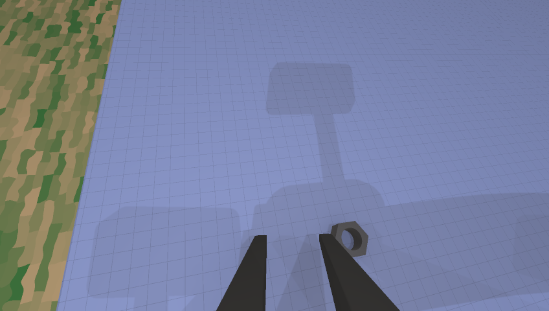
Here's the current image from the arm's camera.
what's the real distance the nut near (356, 235) to the point at (245, 69)
I need it in m. 0.158m.
what's the real distance the point at (355, 213) to the point at (46, 48)
I need it in m. 1.670m.
what's the real distance the point at (531, 155) to the point at (268, 86)
I need it in m. 0.245m.
what's the real distance the point at (35, 310) to the point at (57, 113)
I need it in m. 0.763m.
Compared with the point at (46, 48), is the point at (355, 213) closer to the camera? (Y/N) Y.
How much farther away does the point at (57, 113) sit than the nut near (356, 235), in m? 0.820m.
